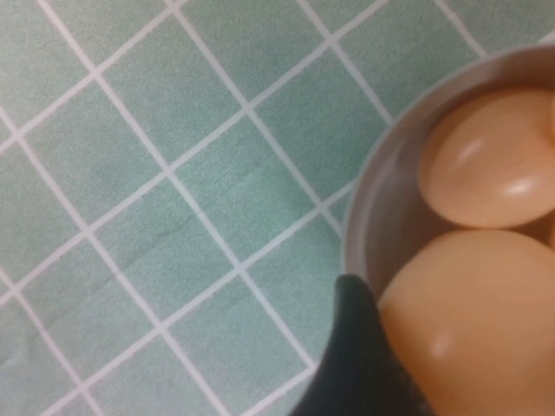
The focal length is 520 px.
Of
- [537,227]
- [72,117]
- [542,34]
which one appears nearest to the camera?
[537,227]

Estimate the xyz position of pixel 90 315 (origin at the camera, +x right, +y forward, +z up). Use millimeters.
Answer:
(-72, 211, -41)

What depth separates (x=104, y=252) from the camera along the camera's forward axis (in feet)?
0.687

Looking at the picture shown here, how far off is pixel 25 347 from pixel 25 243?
1.67 inches

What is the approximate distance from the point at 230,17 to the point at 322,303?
115 mm

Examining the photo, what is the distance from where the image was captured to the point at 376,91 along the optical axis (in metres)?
0.196

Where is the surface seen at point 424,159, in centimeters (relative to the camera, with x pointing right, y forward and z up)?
(4.9, 16.7, 1.7)

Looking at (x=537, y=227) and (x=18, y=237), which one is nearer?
(x=537, y=227)

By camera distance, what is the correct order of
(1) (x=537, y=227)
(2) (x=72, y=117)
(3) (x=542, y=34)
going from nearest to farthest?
1. (1) (x=537, y=227)
2. (3) (x=542, y=34)
3. (2) (x=72, y=117)

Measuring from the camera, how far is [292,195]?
20.1 cm

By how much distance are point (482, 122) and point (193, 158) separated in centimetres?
10.4

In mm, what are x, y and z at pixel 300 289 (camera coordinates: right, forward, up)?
(12, 202, -29)

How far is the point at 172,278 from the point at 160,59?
86 millimetres

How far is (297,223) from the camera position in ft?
0.659

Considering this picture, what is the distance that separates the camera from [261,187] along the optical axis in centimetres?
20.2

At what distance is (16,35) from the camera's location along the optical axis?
21.1 cm

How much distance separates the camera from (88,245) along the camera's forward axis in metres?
0.210

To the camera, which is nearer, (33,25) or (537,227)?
(537,227)

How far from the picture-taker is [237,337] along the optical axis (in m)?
0.205

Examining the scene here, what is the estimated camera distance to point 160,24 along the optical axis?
0.204 m

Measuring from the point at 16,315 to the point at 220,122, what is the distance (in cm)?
11.4

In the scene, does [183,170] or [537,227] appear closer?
[537,227]

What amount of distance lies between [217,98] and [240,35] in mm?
25
